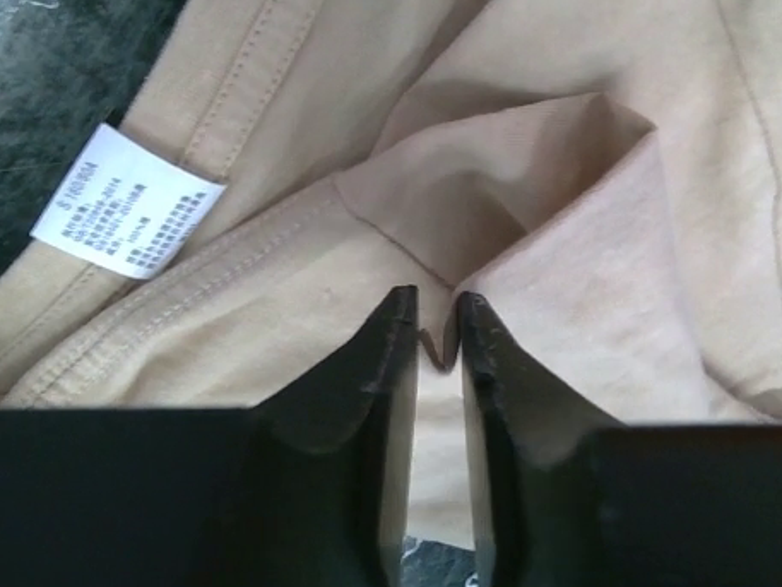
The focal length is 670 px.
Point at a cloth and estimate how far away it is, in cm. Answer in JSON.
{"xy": [497, 52], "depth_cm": 15.4}
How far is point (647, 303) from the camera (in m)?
0.182
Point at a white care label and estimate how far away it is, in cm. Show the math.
Location: (124, 211)
Edge pixels: (65, 178), (183, 240)
Span in pixels = √((183 - 65)² + (240 - 178)²) = 133 px
True span ≈ 2.8 cm
Distance from the camera = focal length · true span / span in pixels = 670 · 2.8 / 133 = 14.1 cm
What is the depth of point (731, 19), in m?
0.161
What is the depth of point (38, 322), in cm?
15.9
